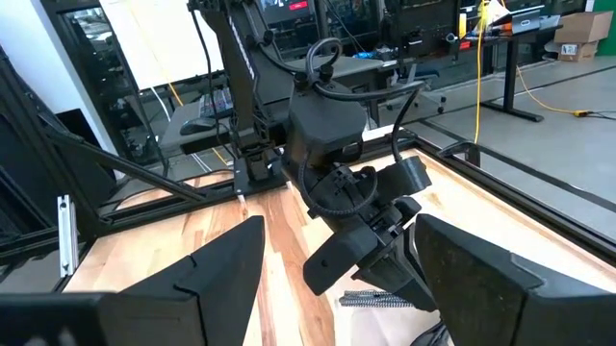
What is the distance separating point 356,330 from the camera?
34.7cm

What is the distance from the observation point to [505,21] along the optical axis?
8.019 ft

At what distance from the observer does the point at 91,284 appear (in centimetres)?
50.6

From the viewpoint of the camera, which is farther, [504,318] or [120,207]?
[120,207]

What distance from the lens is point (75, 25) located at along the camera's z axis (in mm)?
2949

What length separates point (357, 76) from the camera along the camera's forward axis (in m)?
1.056

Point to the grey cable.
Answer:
(374, 300)

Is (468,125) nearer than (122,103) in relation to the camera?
Yes

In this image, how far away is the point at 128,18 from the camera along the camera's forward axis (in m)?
2.483

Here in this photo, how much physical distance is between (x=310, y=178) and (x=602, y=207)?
2064 millimetres

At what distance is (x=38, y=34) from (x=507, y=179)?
387.7cm

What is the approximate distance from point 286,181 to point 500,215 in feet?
1.332

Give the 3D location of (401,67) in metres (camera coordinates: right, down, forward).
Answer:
(0.640, -0.771, 2.281)

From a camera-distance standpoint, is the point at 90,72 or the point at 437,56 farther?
the point at 90,72

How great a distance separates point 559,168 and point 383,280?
235.6cm

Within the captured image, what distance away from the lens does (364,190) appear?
268 mm

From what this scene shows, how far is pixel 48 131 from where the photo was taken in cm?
54.2

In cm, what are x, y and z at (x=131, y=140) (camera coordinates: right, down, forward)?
(-205.2, -35.5, 345.6)
